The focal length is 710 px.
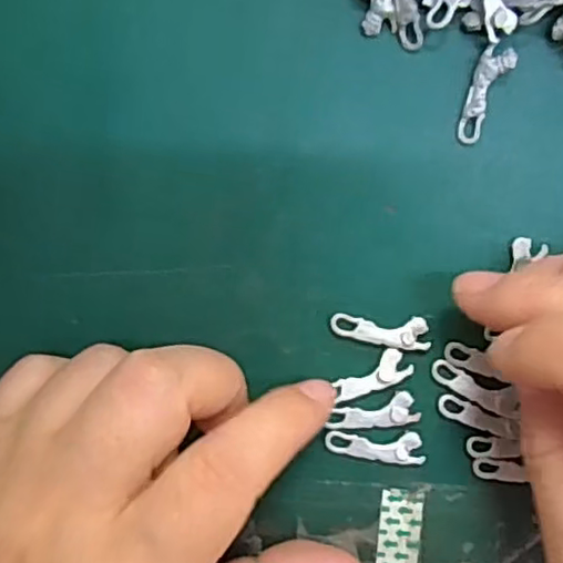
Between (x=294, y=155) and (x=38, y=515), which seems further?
(x=294, y=155)

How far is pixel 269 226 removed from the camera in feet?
0.681

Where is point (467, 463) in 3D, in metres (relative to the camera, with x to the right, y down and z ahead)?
(0.055, 0.054, 0.209)

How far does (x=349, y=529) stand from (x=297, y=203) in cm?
9.8

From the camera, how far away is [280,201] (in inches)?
8.14

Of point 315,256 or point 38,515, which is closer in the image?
point 38,515

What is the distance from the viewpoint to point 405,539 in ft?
0.700

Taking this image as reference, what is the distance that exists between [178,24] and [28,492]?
131 millimetres

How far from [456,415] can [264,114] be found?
104 mm

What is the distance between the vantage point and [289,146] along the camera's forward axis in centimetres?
20.5

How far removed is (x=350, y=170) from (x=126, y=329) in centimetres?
8.0

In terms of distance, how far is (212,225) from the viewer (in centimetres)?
20.9

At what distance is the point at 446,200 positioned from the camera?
206 millimetres

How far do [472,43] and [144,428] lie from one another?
137 millimetres

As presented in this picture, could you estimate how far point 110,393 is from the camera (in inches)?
6.61

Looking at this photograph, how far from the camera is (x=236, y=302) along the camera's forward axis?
21.0cm

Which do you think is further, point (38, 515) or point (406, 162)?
point (406, 162)

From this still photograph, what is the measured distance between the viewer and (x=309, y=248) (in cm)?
20.8

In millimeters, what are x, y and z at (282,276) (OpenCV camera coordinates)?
(0, -1, 208)

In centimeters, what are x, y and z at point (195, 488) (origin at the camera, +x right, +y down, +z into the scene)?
(-2.0, 4.7, 16.4)
